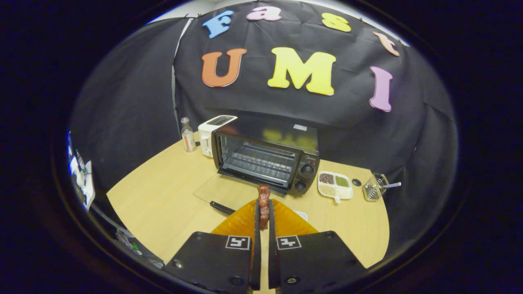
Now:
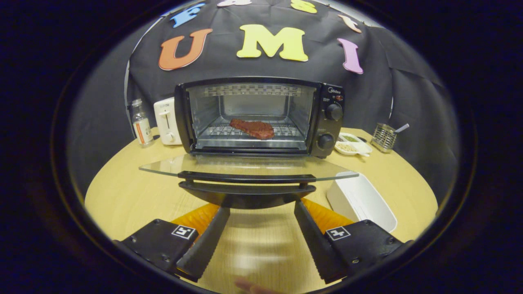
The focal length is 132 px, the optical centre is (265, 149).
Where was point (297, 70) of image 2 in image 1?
[321, 105]
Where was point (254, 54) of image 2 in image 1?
[283, 84]
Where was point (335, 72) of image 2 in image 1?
[358, 110]
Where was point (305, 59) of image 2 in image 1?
[331, 92]
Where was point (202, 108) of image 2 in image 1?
[229, 142]
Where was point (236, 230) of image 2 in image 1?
[224, 217]
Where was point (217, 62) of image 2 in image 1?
[253, 89]
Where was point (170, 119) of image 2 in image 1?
[209, 142]
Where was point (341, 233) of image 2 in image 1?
on the gripper
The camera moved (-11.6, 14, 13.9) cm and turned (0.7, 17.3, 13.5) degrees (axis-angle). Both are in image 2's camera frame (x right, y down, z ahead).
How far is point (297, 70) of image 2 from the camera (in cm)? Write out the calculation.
Same point in image 1: (321, 105)
Lens distortion: too large to triangulate
Depth by eye ≈ 49.5 cm
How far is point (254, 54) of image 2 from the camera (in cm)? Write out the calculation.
Same point in image 1: (283, 84)
Lens distortion: too large to triangulate
Depth by eye ≈ 44.5 cm
